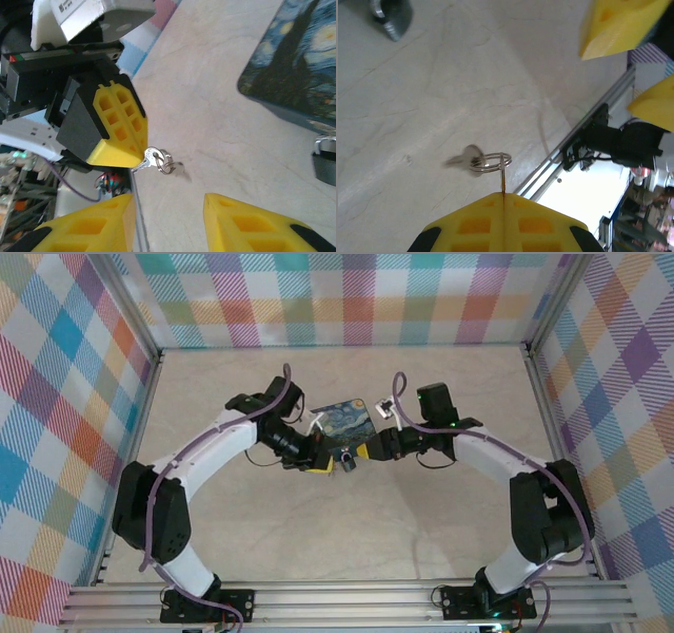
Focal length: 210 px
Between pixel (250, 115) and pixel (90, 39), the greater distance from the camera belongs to pixel (250, 115).
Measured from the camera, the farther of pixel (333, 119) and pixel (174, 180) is pixel (174, 180).
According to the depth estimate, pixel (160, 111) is 46.3 cm from the camera.
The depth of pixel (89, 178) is 67.6 cm.
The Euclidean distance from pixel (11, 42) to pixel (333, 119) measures 22.3 cm.
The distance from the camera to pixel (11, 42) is 14.3 cm.
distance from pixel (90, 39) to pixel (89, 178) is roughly 62.2 cm
